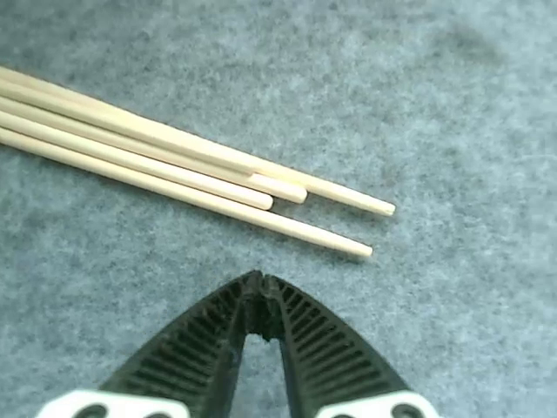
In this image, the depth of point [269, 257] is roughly 14.2 centimeters.
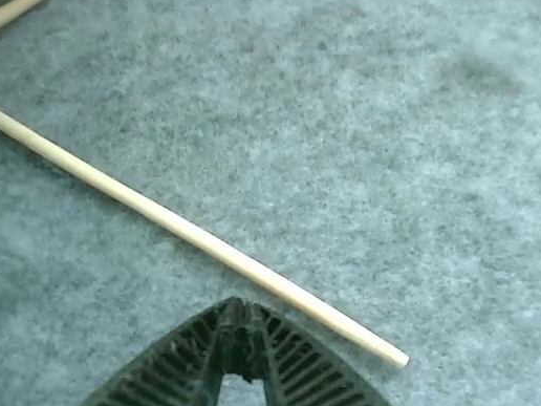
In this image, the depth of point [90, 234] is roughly 15.8 centimeters.
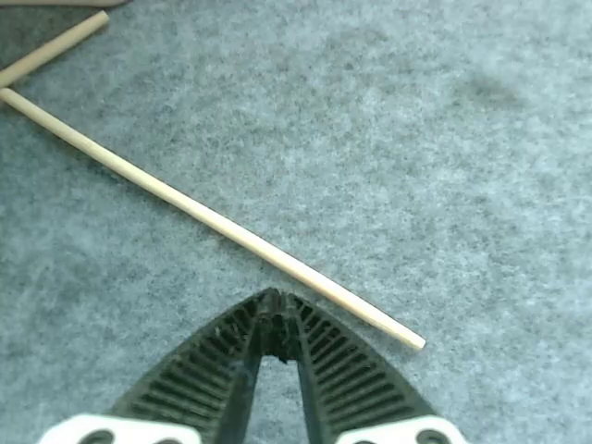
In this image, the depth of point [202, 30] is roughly 18.1 centimeters.
